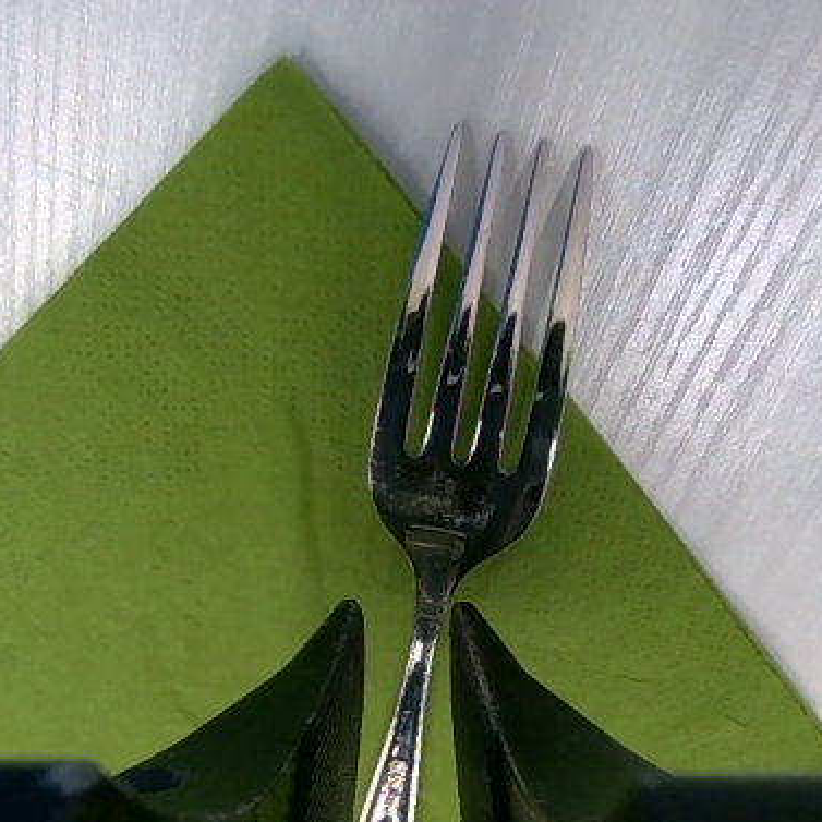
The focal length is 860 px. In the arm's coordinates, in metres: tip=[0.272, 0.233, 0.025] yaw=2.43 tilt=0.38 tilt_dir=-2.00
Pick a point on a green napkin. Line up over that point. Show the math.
Green napkin: pixel (125, 524)
Going straight down, the gripper lands at: (410, 586)
Offset right in the image ≈ -0.053 m
Offset up in the image ≈ 0.011 m
Image right, in the arm's axes = (cos(yaw), sin(yaw)) = (cos(2.43), sin(2.43)) = (-0.757, 0.653)
Image up, in the arm's axes = (-sin(yaw), cos(yaw)) = (-0.653, -0.757)
Move = offset right × image right + offset up × image up = -0.053 × (-0.757, 0.653) + 0.011 × (-0.653, -0.757) = (0.033, -0.043) m
Target = tip + move = (0.272, 0.233) + (0.033, -0.043) = (0.305, 0.190) m
Length of the move = √(0.033² + (-0.043)²) = 0.054 m
Lined up before the move (within 0.02 m)? 0.054 ≥ 0.02, so no
